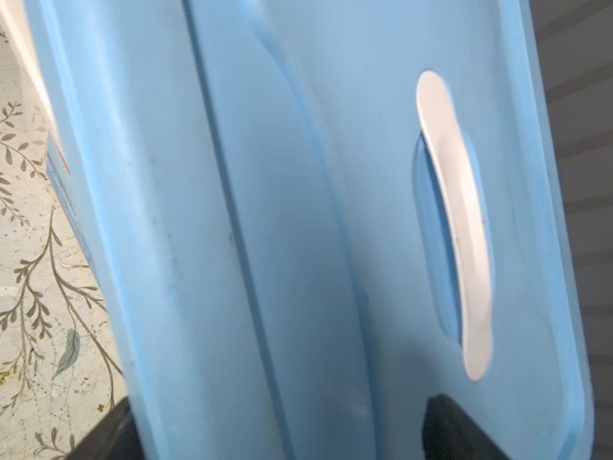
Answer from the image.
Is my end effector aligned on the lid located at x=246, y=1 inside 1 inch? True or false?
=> false
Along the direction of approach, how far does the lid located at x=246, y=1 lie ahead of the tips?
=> 37 millimeters
